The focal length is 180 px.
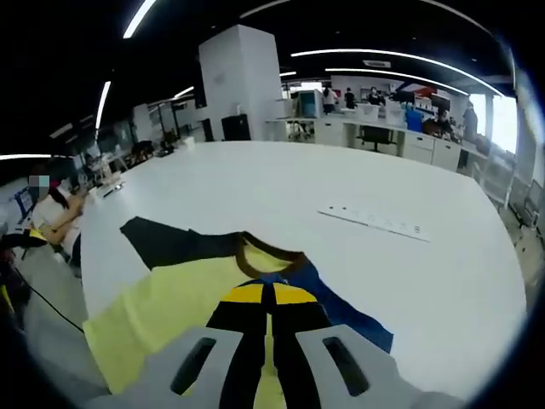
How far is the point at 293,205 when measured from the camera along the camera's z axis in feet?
1.516

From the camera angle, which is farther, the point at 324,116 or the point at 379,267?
the point at 324,116

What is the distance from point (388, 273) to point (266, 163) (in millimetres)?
638

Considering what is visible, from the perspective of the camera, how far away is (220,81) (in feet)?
8.095

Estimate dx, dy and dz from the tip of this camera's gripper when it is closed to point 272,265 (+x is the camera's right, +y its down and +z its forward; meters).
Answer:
(-0.007, 0.049, 0.171)

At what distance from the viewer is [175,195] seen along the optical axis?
0.607m

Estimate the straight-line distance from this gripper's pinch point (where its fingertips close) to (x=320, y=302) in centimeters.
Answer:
14.6

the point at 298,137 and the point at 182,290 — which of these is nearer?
the point at 182,290

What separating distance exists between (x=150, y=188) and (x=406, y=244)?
37.78 inches

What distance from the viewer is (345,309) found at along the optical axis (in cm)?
20.8

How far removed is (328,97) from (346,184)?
14.683 feet

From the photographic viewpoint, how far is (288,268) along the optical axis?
0.282m

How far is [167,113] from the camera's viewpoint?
483.4cm

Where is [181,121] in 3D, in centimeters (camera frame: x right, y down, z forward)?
(-293.1, -278.9, 506.2)

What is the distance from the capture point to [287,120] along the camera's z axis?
7.449ft

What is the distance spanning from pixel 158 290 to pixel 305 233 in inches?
12.47

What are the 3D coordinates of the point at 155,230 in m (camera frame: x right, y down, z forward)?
(-0.320, 0.072, 0.430)

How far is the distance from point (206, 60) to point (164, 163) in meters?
2.654

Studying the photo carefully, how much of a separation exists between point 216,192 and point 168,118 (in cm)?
613.1

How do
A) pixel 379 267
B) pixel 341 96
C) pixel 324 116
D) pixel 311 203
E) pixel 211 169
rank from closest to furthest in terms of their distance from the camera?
pixel 379 267
pixel 311 203
pixel 211 169
pixel 324 116
pixel 341 96

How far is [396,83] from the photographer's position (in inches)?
155.11

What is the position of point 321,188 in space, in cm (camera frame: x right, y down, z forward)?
(15.5, -4.8, 52.1)

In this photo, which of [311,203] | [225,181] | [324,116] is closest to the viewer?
[311,203]

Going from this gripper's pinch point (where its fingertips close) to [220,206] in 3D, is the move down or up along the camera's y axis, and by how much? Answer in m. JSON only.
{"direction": "up", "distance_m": 0.050}

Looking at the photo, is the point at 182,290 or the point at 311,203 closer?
the point at 182,290

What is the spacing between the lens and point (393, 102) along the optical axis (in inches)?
58.91

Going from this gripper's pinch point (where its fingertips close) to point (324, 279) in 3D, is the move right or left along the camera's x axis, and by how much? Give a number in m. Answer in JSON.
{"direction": "right", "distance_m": 0.079}
